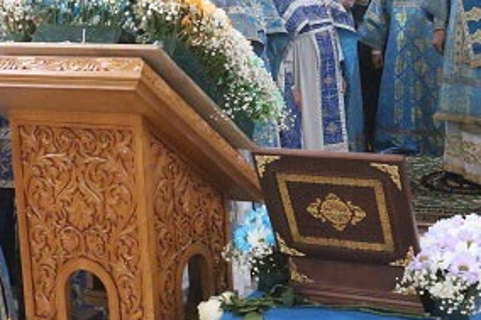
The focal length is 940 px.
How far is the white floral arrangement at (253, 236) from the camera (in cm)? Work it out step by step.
Endpoints: (250, 208), (273, 273)
True size ~ 17.2 cm
Size in pixels = sqrt((273 - 250)**2 + (273 - 208)**2) = 69 px
Depth = focal length * true size / size in pixels = 940 * 17.2 / 69 = 234.3 cm
